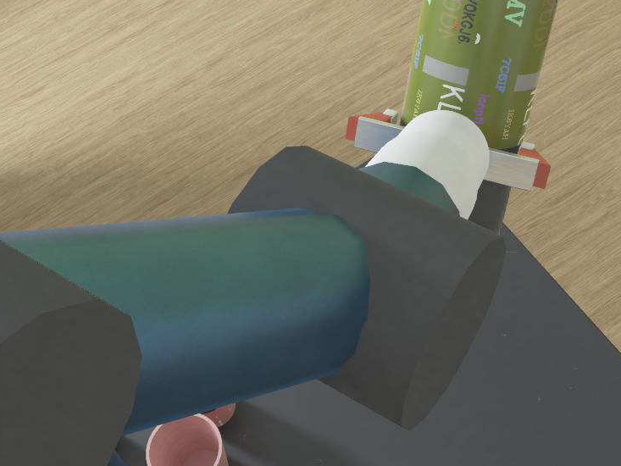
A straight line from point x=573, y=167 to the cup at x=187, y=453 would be 1.267 metres long.
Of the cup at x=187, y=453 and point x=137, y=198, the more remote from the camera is point x=137, y=198.
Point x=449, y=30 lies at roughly 0.613 metres from the camera.
